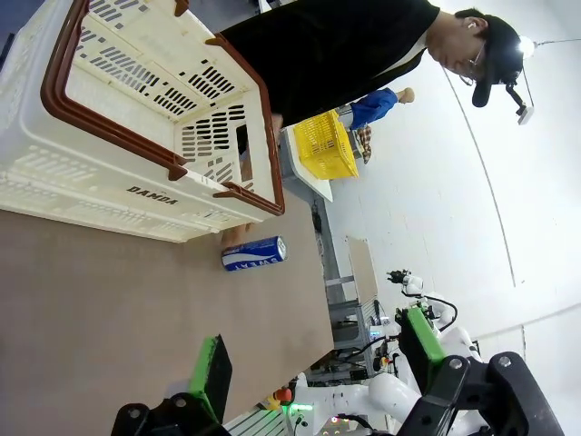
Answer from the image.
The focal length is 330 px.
From the camera, how far is point (96, 385)?
The camera is 32.2 centimetres from point (96, 385).
how far is it point (385, 142) to point (363, 358)
Just about 325.7 centimetres.
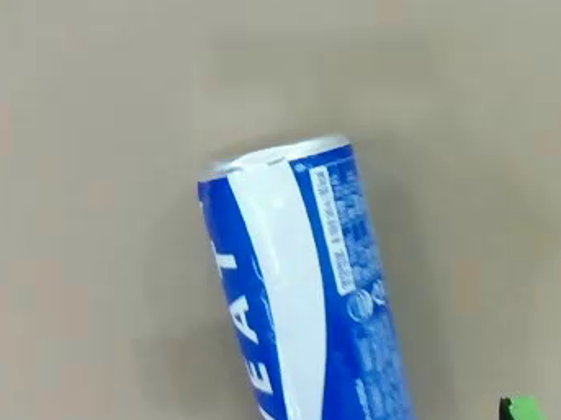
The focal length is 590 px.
From the camera, how far is point (383, 337)?
The camera is 17.7 centimetres from point (383, 337).
how far is it point (383, 337) to point (509, 283)
Just about 7.4 centimetres.
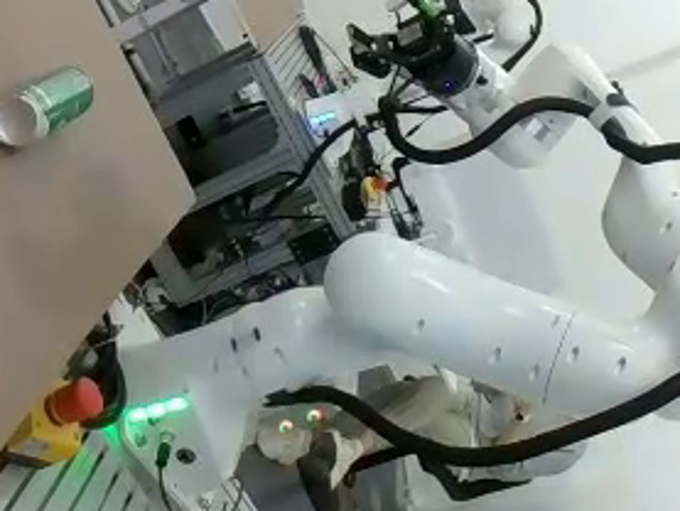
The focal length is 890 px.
From the camera, how far is point (494, 229)?
The camera is 261.7 centimetres from point (494, 229).
how far is it point (494, 229) to point (639, 82)
Just about 197.9 centimetres.
